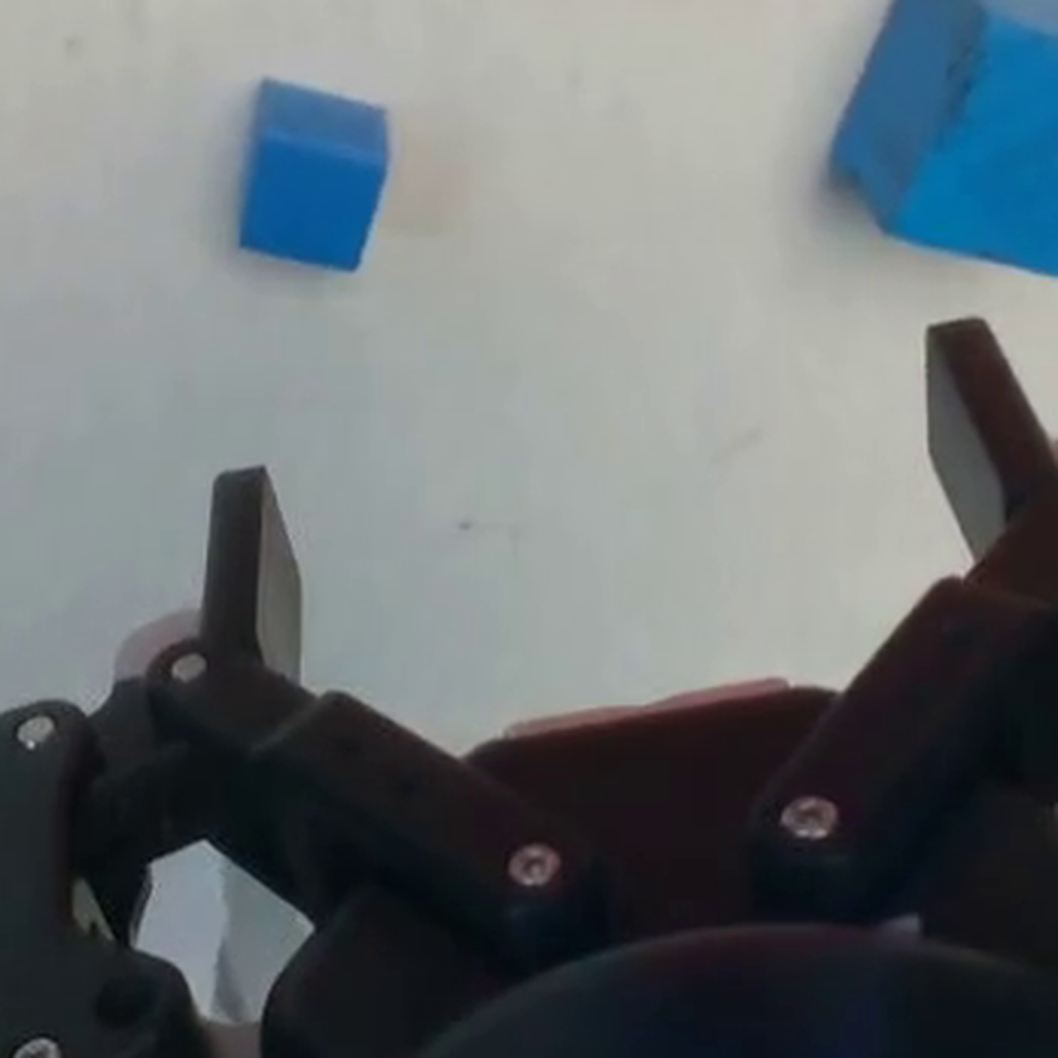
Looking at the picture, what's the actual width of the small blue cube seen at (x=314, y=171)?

3.1 cm

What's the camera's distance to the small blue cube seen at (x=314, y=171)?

40.7 cm

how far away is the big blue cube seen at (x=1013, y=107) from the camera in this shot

38.3 cm

